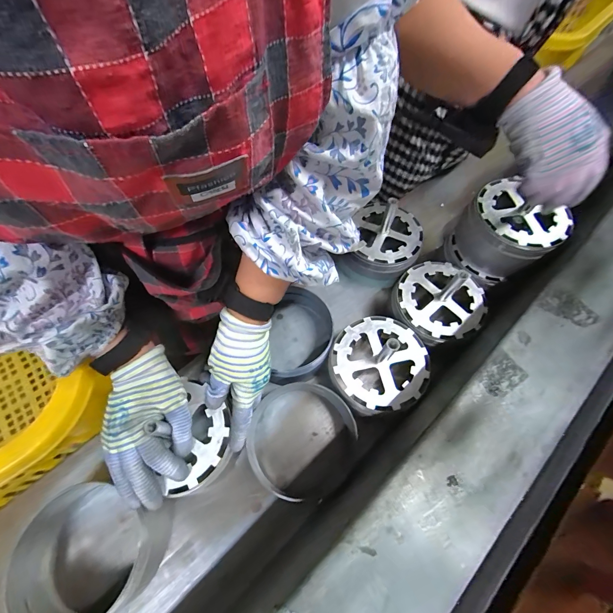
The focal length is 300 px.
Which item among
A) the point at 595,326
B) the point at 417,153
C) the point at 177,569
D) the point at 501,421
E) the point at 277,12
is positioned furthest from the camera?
the point at 417,153

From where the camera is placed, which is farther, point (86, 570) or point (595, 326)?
point (86, 570)

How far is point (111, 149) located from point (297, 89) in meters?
0.10

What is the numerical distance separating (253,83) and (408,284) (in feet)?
1.22

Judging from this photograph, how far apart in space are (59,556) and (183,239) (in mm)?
418

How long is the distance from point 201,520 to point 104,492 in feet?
0.44

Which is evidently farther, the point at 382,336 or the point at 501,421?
the point at 382,336

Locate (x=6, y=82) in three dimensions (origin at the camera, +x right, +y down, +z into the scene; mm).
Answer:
(-99, -73, 100)

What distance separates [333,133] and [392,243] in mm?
300

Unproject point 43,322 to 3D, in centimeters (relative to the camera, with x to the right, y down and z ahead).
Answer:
(-23.2, 1.4, 26.8)

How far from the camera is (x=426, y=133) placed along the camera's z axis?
56.2 cm

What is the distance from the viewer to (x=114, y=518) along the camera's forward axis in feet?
1.27

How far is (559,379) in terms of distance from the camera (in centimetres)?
28.1

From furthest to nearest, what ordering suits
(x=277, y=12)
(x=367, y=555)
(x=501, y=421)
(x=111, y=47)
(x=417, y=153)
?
(x=417, y=153), (x=501, y=421), (x=367, y=555), (x=277, y=12), (x=111, y=47)

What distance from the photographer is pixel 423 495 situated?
24.3 cm

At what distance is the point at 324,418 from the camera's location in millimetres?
437

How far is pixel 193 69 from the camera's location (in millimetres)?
125

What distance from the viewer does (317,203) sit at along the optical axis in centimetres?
24.8

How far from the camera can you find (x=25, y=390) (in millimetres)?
700

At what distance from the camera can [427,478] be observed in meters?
0.25

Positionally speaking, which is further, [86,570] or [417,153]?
[417,153]

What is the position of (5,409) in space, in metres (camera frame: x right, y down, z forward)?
(-0.671, 0.230, 0.680)

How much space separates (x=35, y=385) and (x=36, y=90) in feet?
2.77
